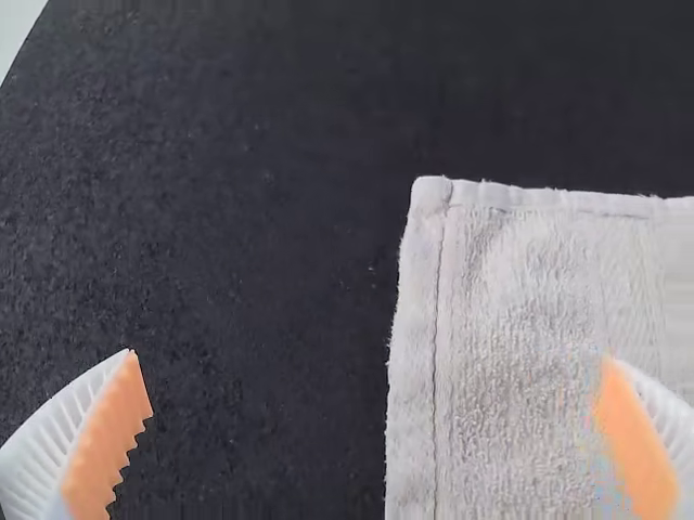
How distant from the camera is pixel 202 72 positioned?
249 mm

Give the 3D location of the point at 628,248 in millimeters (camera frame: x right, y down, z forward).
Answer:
(89, -8, 193)

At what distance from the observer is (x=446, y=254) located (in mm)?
196

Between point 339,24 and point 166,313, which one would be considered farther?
point 339,24

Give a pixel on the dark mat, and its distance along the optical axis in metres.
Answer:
(239, 217), 0.209 metres

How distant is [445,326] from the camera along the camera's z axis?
0.184 meters

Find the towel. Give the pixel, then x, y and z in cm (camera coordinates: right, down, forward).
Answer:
[531,347], at (4.9, 2.4, 17.9)

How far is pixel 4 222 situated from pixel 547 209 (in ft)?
0.747

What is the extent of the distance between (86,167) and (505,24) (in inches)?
7.90

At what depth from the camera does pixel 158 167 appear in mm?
224

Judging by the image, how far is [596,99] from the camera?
227mm

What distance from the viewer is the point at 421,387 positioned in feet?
0.577

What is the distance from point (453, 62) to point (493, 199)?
0.074 metres

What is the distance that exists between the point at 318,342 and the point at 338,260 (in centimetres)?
3.0

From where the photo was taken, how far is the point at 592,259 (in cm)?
19.2

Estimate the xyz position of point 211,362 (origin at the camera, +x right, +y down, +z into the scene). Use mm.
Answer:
(-52, 29, 184)

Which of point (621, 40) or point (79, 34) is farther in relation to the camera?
point (79, 34)

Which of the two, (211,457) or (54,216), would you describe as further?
(54,216)

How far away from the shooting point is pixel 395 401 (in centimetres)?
17.5
